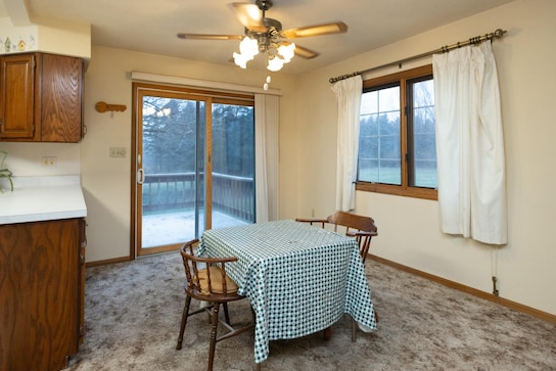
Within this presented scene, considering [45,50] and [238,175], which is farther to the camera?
[238,175]

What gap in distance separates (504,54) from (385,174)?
5.15 ft

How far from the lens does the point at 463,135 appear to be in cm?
291

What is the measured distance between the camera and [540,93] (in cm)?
255

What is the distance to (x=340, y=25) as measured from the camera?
2.20 meters

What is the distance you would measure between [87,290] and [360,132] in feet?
11.3

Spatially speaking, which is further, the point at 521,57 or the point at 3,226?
the point at 521,57

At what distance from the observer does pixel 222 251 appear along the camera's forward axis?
6.66 ft

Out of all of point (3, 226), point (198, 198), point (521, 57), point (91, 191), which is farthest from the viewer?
point (198, 198)

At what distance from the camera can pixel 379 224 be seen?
3.87 metres

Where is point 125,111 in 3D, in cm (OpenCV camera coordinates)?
(-178, -85, 381)

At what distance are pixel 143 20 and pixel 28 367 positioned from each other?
2.83m

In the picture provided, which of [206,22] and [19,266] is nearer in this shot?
[19,266]

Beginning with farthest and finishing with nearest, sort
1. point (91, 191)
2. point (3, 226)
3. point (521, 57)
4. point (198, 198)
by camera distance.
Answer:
point (198, 198) → point (91, 191) → point (521, 57) → point (3, 226)

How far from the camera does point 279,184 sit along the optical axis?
502cm

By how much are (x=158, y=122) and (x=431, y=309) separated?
357cm

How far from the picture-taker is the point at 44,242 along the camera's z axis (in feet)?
5.88

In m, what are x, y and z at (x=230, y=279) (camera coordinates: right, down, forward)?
(-0.29, 0.58, 1.98)

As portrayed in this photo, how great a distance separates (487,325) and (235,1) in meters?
3.16

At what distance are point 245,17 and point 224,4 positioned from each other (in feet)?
2.23

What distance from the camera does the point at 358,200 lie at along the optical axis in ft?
13.5

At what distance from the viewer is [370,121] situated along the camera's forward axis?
401 cm

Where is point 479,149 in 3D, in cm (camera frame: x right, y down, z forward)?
(173, -30, 282)
